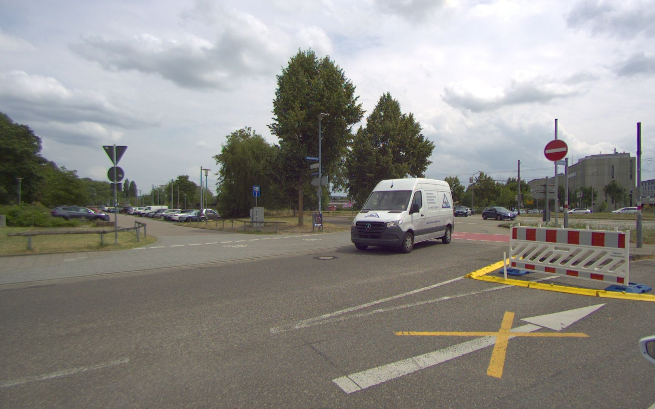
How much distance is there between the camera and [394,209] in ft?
38.2

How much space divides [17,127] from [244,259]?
76134 millimetres

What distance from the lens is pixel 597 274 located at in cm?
632

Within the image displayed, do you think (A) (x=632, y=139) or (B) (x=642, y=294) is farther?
(A) (x=632, y=139)

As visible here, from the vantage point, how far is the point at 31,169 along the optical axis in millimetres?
60064

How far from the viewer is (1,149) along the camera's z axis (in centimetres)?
5961

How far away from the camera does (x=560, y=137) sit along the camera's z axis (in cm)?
951

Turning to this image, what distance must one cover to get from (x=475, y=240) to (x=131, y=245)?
1362 cm

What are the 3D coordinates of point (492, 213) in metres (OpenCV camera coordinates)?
(18.19, 0.67, 37.69)

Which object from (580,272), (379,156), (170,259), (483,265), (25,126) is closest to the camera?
(580,272)

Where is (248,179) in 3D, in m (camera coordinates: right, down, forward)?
(-10.33, -3.39, 42.43)

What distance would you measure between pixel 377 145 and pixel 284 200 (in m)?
14.9

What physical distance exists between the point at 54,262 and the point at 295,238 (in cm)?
859

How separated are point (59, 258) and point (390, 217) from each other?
9.81 meters

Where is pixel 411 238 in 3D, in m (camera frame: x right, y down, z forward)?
(2.76, 1.01, 11.43)

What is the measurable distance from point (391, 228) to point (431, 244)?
2580 mm

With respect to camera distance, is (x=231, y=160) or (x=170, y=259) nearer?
(x=170, y=259)

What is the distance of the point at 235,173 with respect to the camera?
45956 mm

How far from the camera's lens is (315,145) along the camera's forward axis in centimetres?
2437

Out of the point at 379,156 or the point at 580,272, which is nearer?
the point at 580,272

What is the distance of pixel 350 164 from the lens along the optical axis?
32039 mm

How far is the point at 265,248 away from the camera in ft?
37.9

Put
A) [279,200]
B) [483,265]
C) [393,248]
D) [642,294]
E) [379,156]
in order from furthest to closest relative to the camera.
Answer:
[279,200] > [379,156] > [393,248] > [483,265] > [642,294]
